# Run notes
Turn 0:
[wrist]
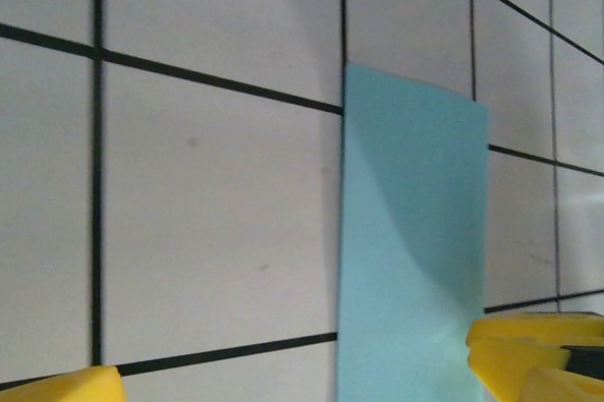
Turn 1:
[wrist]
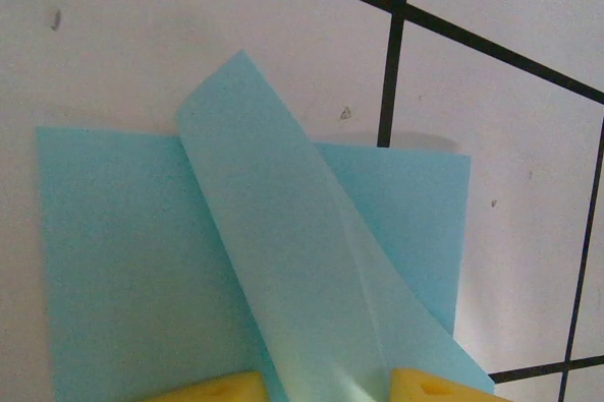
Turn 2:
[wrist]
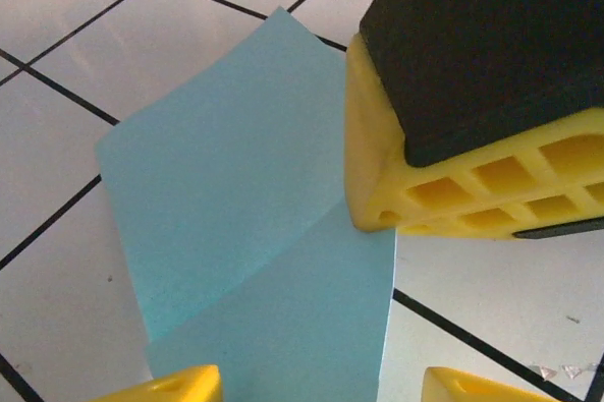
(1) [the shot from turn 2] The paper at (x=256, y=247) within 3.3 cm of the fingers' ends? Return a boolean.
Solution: False
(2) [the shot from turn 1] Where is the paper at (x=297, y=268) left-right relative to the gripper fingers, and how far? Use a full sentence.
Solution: The TCP must translate sideways to align with the paper at (x=297, y=268), by 0.5 cm left.
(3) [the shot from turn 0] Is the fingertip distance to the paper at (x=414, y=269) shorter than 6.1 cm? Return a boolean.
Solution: False
